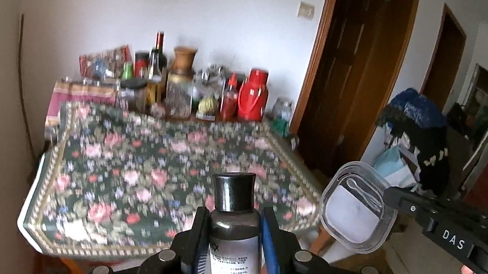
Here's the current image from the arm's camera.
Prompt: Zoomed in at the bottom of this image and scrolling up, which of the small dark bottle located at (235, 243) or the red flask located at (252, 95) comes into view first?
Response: the small dark bottle

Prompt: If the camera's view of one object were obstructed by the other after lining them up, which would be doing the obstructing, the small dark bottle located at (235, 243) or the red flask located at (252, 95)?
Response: the small dark bottle

